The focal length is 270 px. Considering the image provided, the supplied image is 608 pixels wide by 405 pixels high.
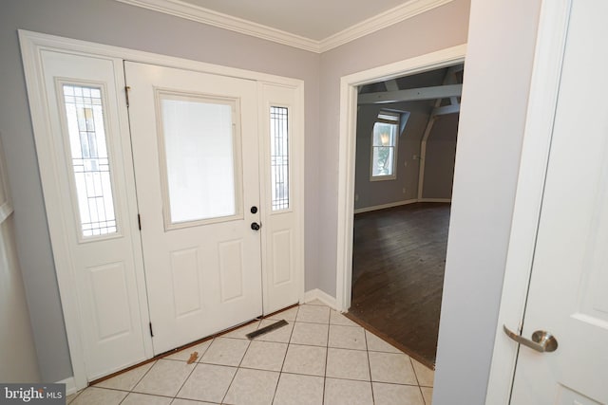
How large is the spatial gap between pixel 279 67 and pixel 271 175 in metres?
0.91

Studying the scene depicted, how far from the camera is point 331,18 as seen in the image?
6.57ft

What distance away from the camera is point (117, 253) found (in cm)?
181

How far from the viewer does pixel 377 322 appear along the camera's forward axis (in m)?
2.49

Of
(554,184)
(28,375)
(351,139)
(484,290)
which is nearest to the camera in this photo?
(554,184)

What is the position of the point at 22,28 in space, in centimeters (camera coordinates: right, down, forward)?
(-146, -90, 142)

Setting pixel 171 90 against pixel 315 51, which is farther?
pixel 315 51

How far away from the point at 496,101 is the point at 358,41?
155 cm

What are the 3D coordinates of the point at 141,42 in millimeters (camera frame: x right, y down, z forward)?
(-1027, -1012, 1730)

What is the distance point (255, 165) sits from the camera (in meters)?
2.29

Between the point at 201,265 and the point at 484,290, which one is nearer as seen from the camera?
the point at 484,290

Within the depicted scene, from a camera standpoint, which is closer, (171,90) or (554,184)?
(554,184)

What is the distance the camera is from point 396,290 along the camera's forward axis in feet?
9.97

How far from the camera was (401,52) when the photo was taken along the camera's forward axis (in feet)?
6.31

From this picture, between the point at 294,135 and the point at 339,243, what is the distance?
3.56ft

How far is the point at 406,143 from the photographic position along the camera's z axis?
291 inches

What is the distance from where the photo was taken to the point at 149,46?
176 cm

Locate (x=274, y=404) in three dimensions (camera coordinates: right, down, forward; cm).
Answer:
(-18, 123, 167)

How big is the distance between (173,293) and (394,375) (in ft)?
5.55

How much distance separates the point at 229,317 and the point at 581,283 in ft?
7.41

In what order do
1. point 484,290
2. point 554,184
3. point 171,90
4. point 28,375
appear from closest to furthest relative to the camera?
point 554,184, point 484,290, point 28,375, point 171,90

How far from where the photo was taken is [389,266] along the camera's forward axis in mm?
3652

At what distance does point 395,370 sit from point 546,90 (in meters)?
1.89
